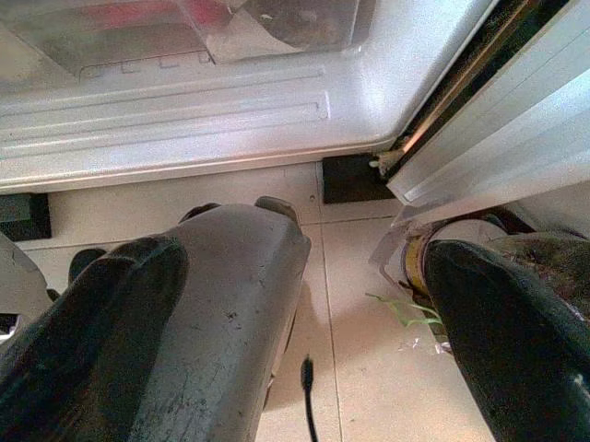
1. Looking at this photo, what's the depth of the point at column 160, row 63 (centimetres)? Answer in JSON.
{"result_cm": 40.0}
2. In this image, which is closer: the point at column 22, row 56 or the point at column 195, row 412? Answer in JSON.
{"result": "point at column 195, row 412"}
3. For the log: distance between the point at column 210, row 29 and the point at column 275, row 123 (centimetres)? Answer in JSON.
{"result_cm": 11.1}
